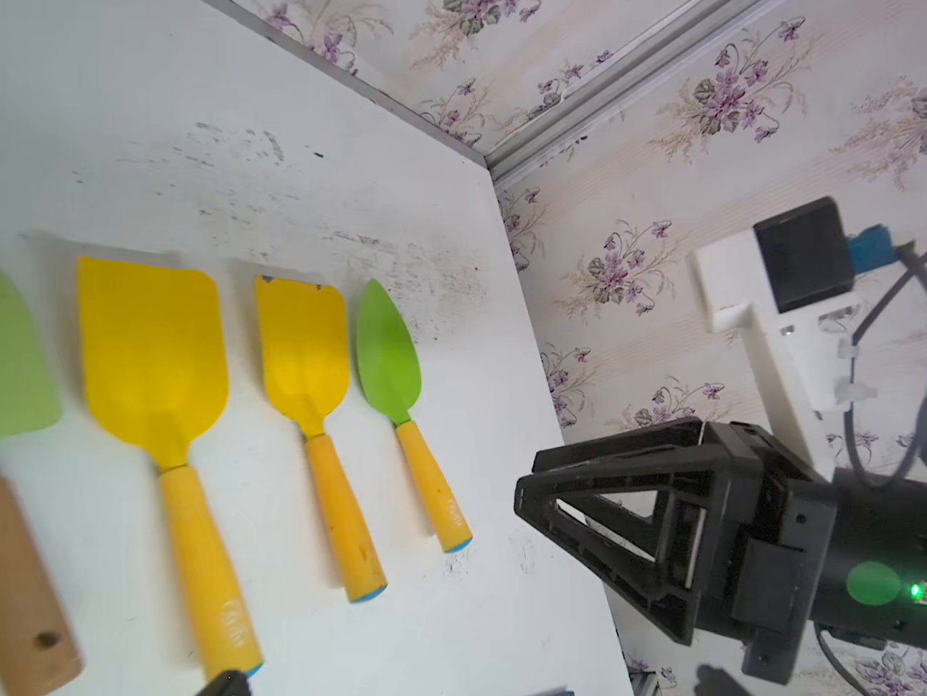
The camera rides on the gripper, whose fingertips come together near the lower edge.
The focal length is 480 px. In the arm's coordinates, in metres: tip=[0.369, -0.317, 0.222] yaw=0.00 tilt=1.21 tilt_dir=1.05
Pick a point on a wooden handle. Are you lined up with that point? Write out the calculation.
Wooden handle: pixel (15, 604)
Where the gripper would land if it went straight down: (94, 690)
Offset right in the picture: about -0.041 m
Offset up in the picture: about 0.026 m
Picture right, in the arm's axes = (cos(yaw), sin(yaw)) = (cos(0.00), sin(0.00)) = (1.000, 0.000)
Picture up, in the arm's axes = (-sin(yaw), cos(yaw)) = (0.000, 1.000)
Move = offset right * picture right + offset up * picture up = -0.041 * (1.000, 0.000) + 0.026 * (0.000, 1.000) = (-0.041, 0.026) m
Target = tip + move = (0.369, -0.317) + (-0.041, 0.026) = (0.328, -0.291) m
Length of the move = sqrt((-0.041)^2 + 0.026^2) = 0.049 m
Lined up (within 0.02 m)? 0.049 >= 0.02, so no
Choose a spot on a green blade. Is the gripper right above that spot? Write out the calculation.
Green blade: pixel (388, 362)
Where the gripper would land if it went straight down: (94, 690)
Offset right in the picture: about 0.134 m
Offset up in the picture: about 0.225 m
Picture right, in the arm's axes = (cos(yaw), sin(yaw)) = (cos(0.00), sin(0.00)) = (1.000, 0.000)
Picture up, in the arm's axes = (-sin(yaw), cos(yaw)) = (0.000, 1.000)
Move = offset right * picture right + offset up * picture up = 0.134 * (1.000, 0.000) + 0.225 * (0.000, 1.000) = (0.134, 0.225) m
Target = tip + move = (0.369, -0.317) + (0.134, 0.225) = (0.503, -0.092) m
Length of the move = sqrt(0.134^2 + 0.225^2) = 0.262 m
Lined up (within 0.02 m)? 0.262 >= 0.02, so no
